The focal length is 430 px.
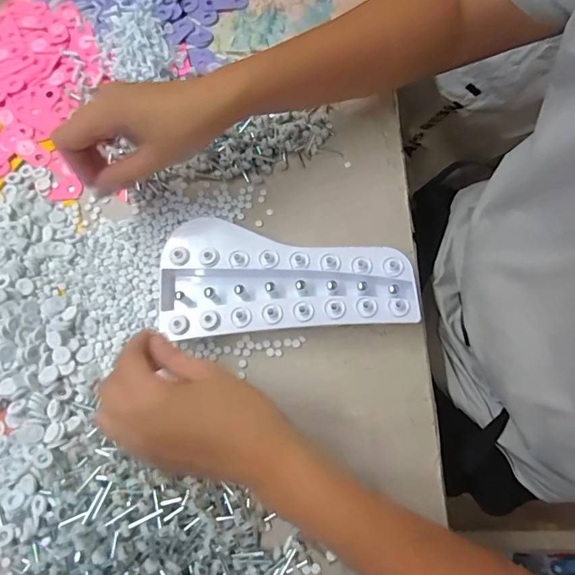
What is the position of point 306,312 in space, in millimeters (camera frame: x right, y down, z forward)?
(16, 21, 372)

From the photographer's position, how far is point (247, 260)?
390 millimetres

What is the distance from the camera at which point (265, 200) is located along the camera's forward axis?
17.50 inches

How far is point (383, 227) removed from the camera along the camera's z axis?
1.429 ft

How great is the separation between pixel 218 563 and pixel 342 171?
1.230 ft

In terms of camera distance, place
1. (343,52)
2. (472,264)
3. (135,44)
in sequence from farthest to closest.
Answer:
(135,44)
(472,264)
(343,52)

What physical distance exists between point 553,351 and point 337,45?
305 millimetres

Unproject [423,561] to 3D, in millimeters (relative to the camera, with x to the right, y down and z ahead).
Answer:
(85, 172, 268)

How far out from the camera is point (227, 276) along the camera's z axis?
1.355 ft

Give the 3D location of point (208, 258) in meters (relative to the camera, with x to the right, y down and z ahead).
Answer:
(-0.072, -0.027, 0.387)

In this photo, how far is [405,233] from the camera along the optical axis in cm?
42.9

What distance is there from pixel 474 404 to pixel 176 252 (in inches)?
12.89

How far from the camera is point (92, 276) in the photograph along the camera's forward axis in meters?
0.424

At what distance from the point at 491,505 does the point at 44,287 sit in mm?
493

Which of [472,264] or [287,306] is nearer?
[287,306]

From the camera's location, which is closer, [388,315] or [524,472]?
[388,315]

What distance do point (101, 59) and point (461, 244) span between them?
1.505 feet

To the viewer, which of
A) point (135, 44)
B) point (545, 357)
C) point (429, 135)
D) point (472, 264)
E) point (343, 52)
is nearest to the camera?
point (545, 357)

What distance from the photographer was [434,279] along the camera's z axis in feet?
1.506

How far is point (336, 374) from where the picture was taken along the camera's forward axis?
389mm

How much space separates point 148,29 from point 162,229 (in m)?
0.250

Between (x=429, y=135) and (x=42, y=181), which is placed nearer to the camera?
(x=42, y=181)

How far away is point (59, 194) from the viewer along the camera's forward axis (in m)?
0.458
